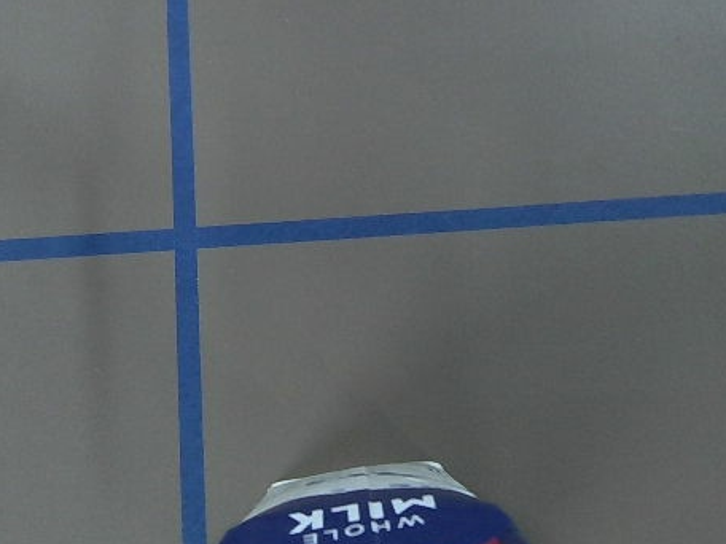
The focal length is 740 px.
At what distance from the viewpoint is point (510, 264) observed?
332mm

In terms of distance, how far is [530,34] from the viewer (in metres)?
0.354

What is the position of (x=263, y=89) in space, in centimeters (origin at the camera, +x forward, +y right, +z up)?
(34.6, -4.6, 8.5)

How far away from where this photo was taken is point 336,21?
354 mm

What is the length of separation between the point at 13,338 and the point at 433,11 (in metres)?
0.244

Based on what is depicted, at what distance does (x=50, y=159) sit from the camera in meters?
0.337

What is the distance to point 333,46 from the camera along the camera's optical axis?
0.351m

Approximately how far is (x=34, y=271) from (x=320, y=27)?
0.568 ft

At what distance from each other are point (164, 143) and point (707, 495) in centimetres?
28.4

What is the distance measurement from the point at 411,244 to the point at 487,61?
0.096 m

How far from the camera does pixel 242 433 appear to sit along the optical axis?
0.316m

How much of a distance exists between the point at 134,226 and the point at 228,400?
0.089 m

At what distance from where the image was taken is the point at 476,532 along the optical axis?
0.193m

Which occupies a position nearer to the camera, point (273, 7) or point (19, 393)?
point (19, 393)

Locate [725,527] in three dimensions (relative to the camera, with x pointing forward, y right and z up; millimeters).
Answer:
(313, 153, -108)

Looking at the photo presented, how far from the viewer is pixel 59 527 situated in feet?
1.007

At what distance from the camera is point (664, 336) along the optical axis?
32.8cm

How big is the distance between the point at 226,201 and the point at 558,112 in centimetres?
15.9

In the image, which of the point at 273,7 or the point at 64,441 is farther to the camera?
the point at 273,7

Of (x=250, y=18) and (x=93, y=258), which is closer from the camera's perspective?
(x=93, y=258)

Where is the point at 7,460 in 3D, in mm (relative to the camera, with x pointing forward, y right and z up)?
(312, -151, -80)
